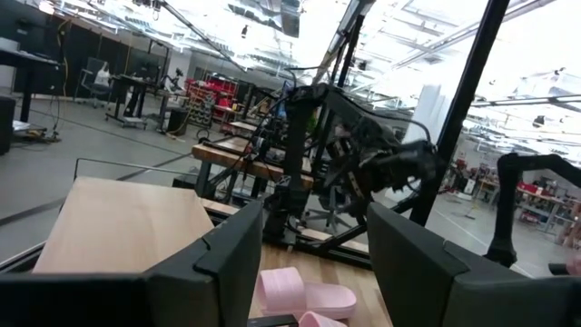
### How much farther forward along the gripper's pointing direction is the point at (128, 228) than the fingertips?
about 23.7 centimeters

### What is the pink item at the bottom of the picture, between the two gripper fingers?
a pink slide sandal

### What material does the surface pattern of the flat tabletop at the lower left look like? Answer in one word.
wood

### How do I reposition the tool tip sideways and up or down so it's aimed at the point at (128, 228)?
left 22.7 centimeters, then down 15.4 centimeters

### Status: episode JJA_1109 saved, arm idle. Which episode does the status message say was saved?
JJA_1109

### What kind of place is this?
a robotics lab or workshop

